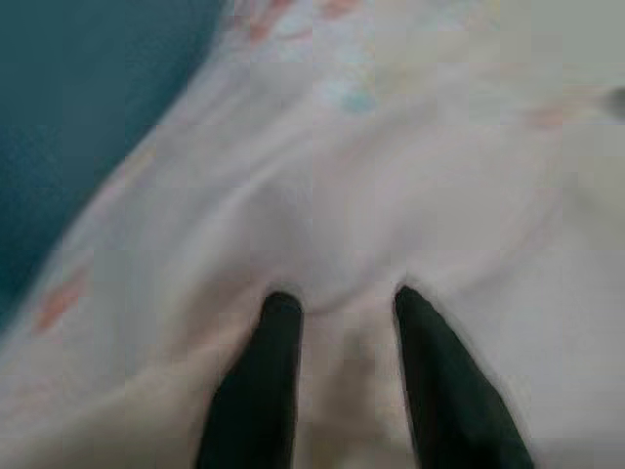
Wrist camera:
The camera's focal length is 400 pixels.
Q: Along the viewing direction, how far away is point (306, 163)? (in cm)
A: 13.1
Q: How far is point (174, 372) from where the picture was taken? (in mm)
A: 93
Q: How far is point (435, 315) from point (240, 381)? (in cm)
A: 4.3
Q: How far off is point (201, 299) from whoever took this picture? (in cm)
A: 10.3
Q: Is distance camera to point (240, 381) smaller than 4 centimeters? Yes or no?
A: No.
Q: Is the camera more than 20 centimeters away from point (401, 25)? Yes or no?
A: Yes.
